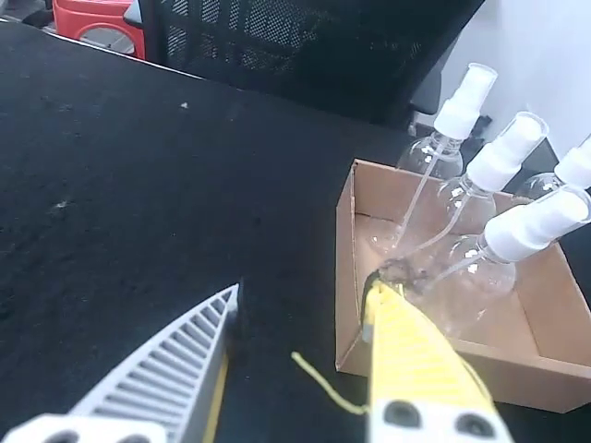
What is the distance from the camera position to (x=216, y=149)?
39.3 centimetres

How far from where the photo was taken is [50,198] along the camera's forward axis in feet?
1.025

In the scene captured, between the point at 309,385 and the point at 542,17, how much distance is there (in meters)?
1.453

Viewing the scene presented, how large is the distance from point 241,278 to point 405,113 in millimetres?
488

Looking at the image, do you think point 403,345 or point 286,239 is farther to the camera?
point 286,239

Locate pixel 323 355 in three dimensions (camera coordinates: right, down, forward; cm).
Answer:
(2.5, 8.9, 27.2)

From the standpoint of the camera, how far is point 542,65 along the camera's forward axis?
4.153 ft

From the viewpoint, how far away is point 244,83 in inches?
26.73

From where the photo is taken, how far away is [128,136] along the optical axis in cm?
37.9

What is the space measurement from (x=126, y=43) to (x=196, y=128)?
3.745 feet

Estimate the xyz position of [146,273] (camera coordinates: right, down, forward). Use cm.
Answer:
(-9.4, 3.8, 28.6)

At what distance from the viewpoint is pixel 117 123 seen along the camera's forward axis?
389 millimetres

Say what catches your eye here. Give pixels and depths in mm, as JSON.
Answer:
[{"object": "box wall", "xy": [346, 278], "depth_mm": 279}]

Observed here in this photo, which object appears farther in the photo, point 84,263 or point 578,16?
point 578,16

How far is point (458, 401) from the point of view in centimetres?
8.0

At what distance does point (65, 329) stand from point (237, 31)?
0.506 m

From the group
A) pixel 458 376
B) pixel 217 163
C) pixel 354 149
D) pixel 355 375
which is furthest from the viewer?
pixel 354 149

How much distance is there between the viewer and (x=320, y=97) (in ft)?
2.218
